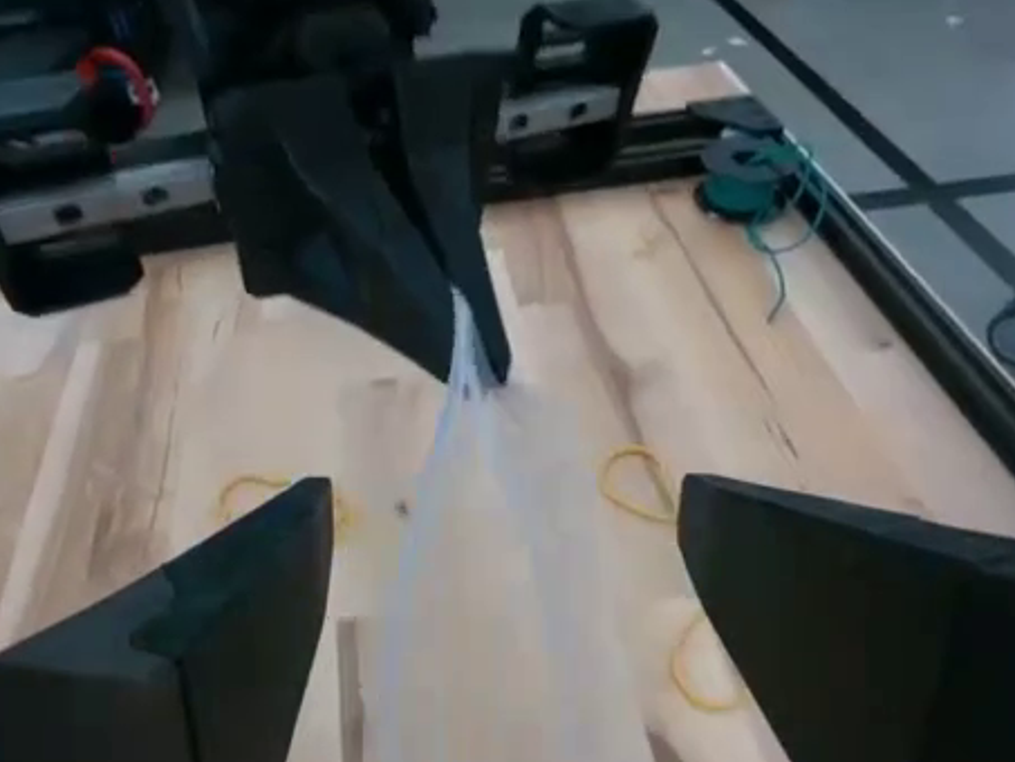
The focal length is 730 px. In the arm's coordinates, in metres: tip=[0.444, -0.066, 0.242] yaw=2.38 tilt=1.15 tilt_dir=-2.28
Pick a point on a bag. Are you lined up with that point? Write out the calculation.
Bag: at (503, 700)
Where the gripper would land if lowered straight down: below the picture
Gap right in the picture: about -0.006 m
Gap up in the picture: about 0.065 m
Picture right, in the arm's axes = (cos(yaw), sin(yaw)) = (cos(2.38), sin(2.38)) = (-0.724, 0.690)
Picture up, in the arm's axes = (-sin(yaw), cos(yaw)) = (-0.690, -0.724)
Move = gap right * picture right + gap up * picture up = -0.006 * (-0.724, 0.690) + 0.065 * (-0.690, -0.724) = (-0.041, -0.051) m
Target = tip + move = (0.444, -0.066) + (-0.041, -0.051) = (0.403, -0.117) m
Distance to move = sqrt((-0.041)^2 + (-0.051)^2) = 0.065 m
Lined up (within 0.02 m)? 0.065 >= 0.02, so no
